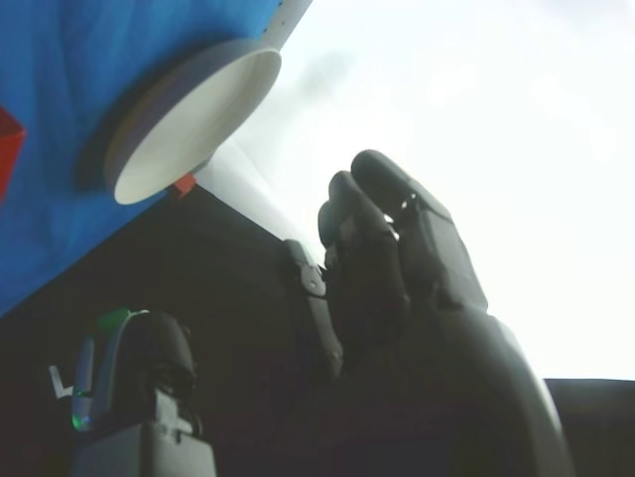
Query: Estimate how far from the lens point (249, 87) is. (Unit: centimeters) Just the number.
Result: 34.6
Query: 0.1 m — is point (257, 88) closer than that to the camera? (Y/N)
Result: N
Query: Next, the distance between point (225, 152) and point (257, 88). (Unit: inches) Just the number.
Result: 9.0
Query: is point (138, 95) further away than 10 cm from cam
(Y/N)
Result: Y
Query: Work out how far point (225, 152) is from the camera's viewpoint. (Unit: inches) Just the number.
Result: 21.8
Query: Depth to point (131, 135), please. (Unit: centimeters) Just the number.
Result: 22.0
